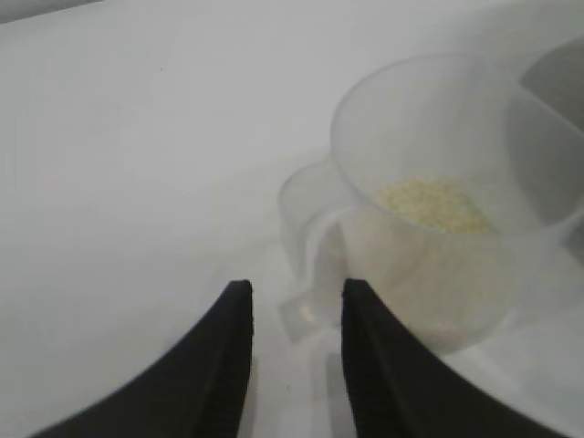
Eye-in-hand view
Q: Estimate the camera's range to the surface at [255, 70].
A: It's roughly 281 mm from the lens.
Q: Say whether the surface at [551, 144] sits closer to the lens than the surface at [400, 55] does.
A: yes
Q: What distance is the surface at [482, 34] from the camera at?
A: Estimated at 293 mm.
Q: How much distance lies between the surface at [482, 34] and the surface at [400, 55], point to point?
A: Just about 56 mm.
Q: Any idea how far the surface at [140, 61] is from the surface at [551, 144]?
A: Close to 238 mm.
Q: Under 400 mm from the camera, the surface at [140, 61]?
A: yes
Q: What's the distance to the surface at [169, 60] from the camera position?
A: That's 294 mm.
